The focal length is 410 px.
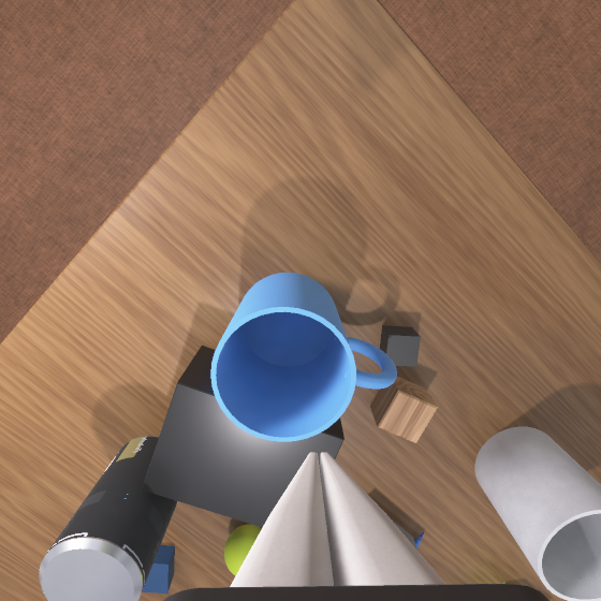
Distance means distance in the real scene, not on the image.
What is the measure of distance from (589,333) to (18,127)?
4.674 feet

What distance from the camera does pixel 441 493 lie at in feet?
1.27

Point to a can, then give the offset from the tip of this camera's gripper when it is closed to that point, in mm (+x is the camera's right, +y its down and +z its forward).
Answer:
(111, 534), offset (-127, 96, 131)

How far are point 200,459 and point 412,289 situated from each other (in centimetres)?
21.1

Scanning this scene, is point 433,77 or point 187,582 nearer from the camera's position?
point 433,77

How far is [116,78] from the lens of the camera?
1.14 meters

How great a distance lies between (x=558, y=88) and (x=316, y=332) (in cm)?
124.2

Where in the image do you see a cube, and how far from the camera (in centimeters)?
[400, 345], 32.5 centimeters

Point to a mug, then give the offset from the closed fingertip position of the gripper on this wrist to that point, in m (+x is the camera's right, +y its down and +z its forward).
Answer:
(290, 361), offset (-0.014, -0.001, 0.220)

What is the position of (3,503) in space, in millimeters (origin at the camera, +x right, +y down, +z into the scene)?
(-280, 192, 386)

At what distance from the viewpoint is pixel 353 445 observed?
1.229 feet

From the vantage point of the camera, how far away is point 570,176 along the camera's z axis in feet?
3.96

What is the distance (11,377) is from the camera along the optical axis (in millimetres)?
356

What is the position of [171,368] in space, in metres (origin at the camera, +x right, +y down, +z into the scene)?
(-0.112, 0.059, 0.355)

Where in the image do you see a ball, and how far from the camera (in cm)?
[239,545], 36.0 cm

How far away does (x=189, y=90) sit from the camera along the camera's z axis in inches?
45.01

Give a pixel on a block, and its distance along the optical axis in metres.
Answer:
(404,409), 0.326 metres

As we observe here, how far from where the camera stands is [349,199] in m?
0.32

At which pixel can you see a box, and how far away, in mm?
(224, 454), 291 mm

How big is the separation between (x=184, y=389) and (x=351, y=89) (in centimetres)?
24.8

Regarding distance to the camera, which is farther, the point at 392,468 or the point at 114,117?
the point at 114,117

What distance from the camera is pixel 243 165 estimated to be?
1.036ft
